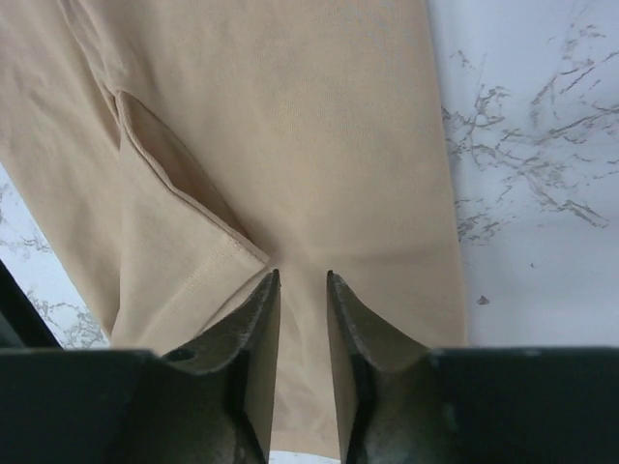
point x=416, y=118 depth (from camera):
14.7 cm
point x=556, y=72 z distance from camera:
13.1 cm
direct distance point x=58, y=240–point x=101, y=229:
2.5 cm
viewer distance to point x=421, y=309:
17.5 cm
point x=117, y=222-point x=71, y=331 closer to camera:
Point x=117, y=222
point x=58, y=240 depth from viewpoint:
22.1 cm
